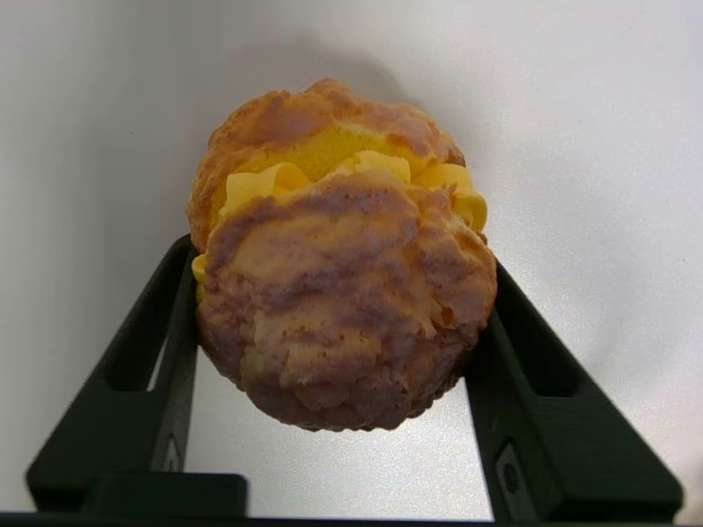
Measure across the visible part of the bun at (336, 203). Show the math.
True size ≈ 7.5 cm
Edge pixels: (322, 81), (363, 429)
Size in pixels = √((363 - 322)² + (429 - 81)²) = 350 px
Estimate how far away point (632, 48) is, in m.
0.126
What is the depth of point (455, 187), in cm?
9.8
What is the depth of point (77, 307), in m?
0.150
